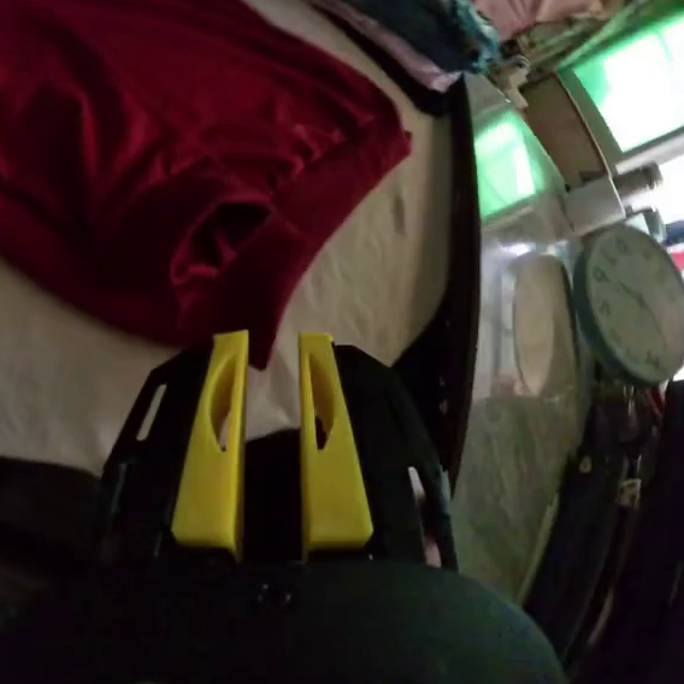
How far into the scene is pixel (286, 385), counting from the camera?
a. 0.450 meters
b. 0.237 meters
b
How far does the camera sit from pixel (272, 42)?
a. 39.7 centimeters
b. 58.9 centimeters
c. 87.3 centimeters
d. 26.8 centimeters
d
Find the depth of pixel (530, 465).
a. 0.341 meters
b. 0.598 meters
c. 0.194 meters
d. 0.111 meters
a
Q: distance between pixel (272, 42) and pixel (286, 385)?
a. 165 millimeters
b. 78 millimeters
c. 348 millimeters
c
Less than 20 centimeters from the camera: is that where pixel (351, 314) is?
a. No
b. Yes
a
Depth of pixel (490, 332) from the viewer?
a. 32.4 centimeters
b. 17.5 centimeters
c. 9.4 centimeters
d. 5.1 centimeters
a
